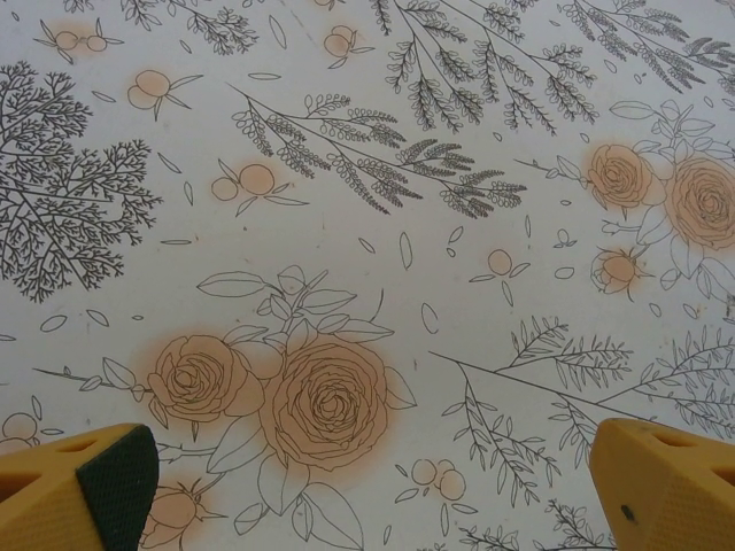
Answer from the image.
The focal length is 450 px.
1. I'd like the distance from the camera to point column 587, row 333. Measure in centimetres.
16.5 centimetres
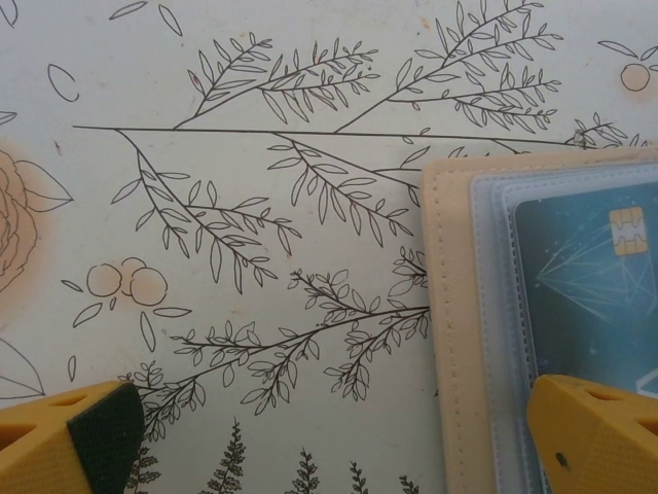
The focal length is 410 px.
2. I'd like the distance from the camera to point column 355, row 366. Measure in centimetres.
10.1 centimetres
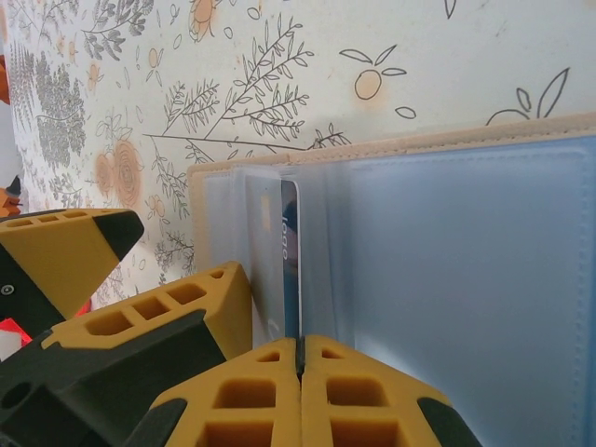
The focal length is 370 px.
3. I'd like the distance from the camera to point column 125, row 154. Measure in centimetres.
22.7 centimetres
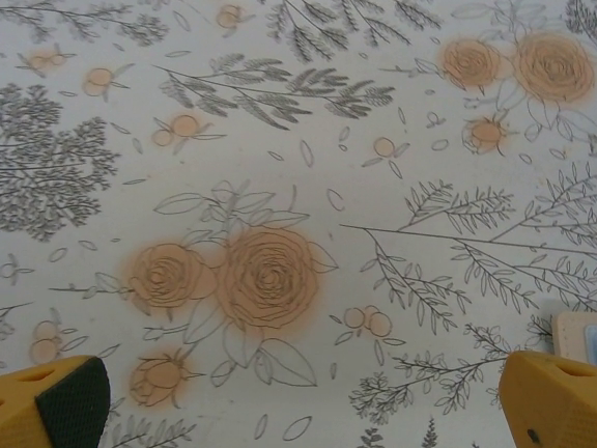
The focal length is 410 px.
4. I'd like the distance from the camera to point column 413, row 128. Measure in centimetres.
18.8 centimetres
